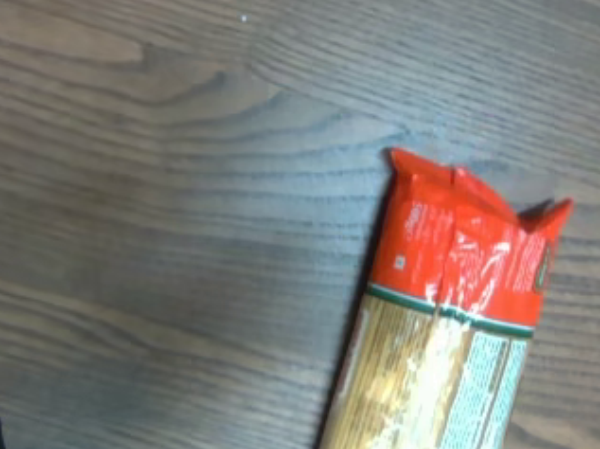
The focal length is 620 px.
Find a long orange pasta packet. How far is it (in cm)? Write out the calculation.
Location: (460, 268)
Edges: (349, 351), (514, 394)
Apparent span = sqrt((514 - 349)**2 + (394 - 351)**2) = 171 px
Actual span ~ 7.8 cm
Distance from the camera = focal length * actual span / apparent span = 620 * 7.8 / 171 = 28.3 cm
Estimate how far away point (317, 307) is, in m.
0.302
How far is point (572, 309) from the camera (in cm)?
32.0
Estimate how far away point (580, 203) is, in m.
0.320
